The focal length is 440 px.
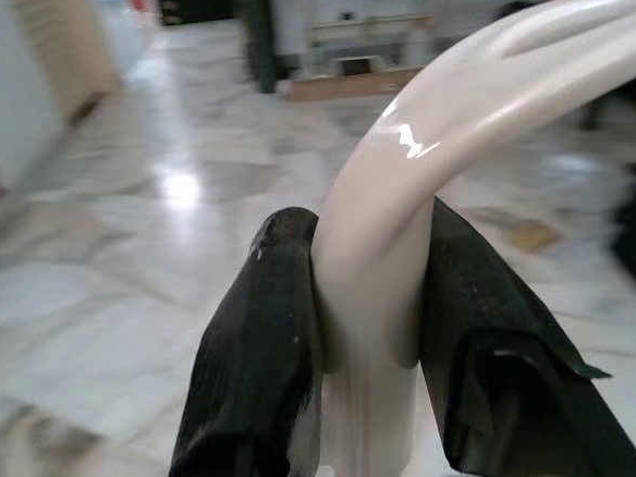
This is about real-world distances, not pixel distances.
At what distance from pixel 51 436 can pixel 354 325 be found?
107.5cm

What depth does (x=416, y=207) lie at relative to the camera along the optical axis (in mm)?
62

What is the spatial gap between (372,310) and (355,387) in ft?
0.063

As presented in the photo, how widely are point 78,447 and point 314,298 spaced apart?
102.8 cm

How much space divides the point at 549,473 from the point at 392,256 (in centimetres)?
6.3

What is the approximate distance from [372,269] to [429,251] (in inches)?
0.46

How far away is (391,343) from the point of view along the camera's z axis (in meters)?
0.076

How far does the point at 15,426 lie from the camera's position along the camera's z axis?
927 mm

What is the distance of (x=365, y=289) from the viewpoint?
68 mm

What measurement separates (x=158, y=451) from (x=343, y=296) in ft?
3.123

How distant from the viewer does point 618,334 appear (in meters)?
0.961

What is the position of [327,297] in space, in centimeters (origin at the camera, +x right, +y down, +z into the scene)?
(0.2, 0.9, 7.0)

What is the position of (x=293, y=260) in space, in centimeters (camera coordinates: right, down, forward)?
(-0.4, 0.3, 6.8)

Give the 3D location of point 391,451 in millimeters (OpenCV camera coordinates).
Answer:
(16, 47, 98)

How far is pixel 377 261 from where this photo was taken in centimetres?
6.5

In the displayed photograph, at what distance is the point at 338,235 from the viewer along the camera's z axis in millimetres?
65

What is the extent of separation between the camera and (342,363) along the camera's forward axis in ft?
0.253

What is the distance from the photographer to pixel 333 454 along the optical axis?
91 millimetres
